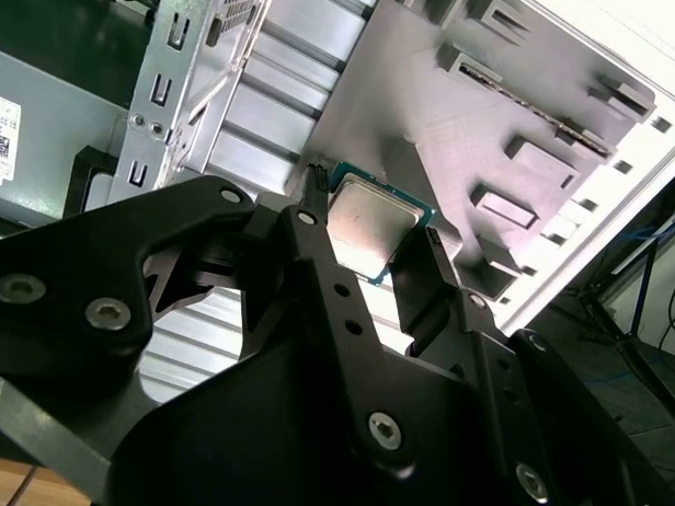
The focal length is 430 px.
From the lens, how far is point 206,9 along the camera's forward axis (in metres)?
0.142

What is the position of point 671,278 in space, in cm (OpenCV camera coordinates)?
(100.7, 7.8, 130.0)

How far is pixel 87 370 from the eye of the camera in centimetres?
6.1

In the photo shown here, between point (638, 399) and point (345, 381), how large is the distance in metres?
2.255

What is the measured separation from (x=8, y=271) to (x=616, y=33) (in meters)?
0.372

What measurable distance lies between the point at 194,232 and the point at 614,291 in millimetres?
1528

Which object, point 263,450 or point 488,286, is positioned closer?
point 263,450

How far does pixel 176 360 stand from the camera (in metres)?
0.481

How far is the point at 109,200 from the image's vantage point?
18.5 cm

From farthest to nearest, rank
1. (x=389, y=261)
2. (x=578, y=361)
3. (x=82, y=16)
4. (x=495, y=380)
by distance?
(x=578, y=361) > (x=82, y=16) > (x=389, y=261) > (x=495, y=380)

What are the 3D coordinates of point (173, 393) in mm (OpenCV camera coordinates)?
(-195, 168, 515)

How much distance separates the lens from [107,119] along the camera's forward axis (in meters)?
0.177

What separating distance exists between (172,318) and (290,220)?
383 millimetres

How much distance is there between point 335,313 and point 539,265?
1.266 ft

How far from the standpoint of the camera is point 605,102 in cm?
30.4

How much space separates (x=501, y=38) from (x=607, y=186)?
0.165 m

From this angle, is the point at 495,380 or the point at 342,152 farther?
the point at 342,152

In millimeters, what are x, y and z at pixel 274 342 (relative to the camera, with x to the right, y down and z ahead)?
(-14, 20, 97)

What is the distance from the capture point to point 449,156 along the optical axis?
34.5cm

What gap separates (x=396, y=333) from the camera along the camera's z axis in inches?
18.13

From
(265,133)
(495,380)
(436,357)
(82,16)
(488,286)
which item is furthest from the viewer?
(488,286)

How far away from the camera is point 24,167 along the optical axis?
189 mm

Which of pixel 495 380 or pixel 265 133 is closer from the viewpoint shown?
pixel 495 380
